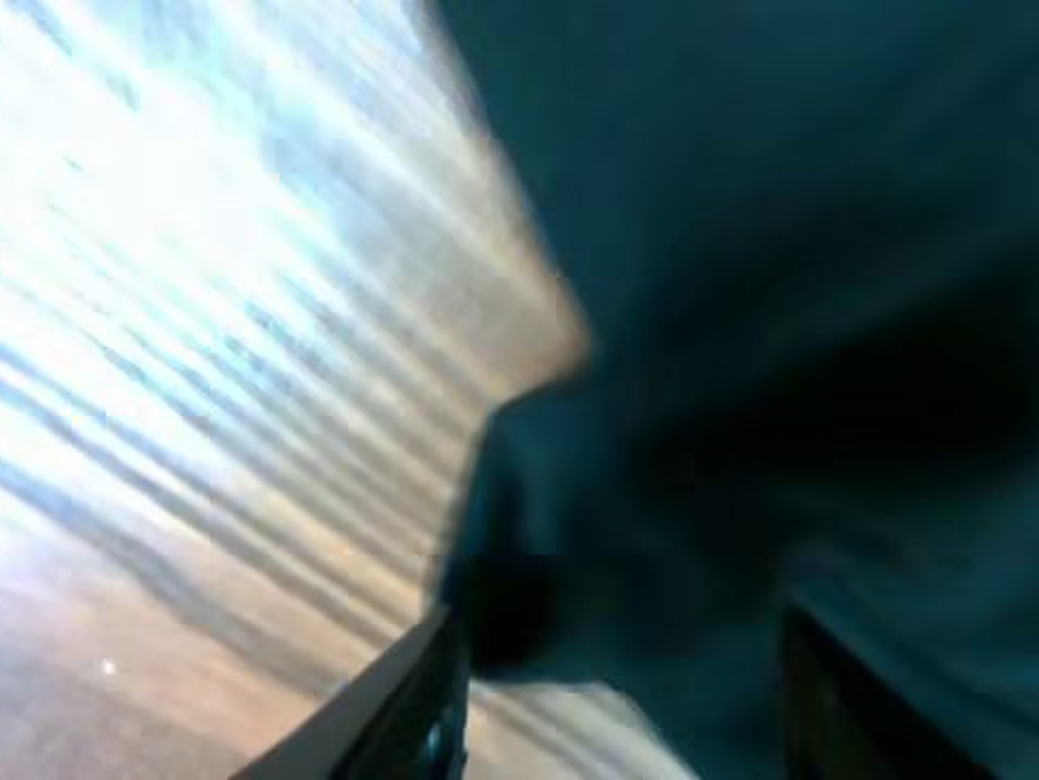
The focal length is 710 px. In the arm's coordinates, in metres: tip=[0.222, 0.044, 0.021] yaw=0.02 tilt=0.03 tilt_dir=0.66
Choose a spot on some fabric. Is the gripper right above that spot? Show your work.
Fabric: at (925, 217)
Where the gripper would land: (617, 490)
Error right in the image ≈ 0.049 m
Error up in the image ≈ 0.049 m
Image right, in the arm's axes = (cos(yaw), sin(yaw)) = (cos(0.02), sin(0.02)) = (1.000, 0.020)
Image up, in the arm's axes = (-sin(yaw), cos(yaw)) = (-0.020, 1.000)
Move = error right · image right + error up · image up = 0.049 · (1.000, 0.020) + 0.049 · (-0.020, 1.000) = (0.048, 0.050) m
Goal = tip + move = (0.222, 0.044) + (0.048, 0.050) = (0.270, 0.094) m
Distance to move = √(0.048² + 0.050²) = 0.069 m
Lined up (within 0.02 m)? 0.069 ≥ 0.02, so no
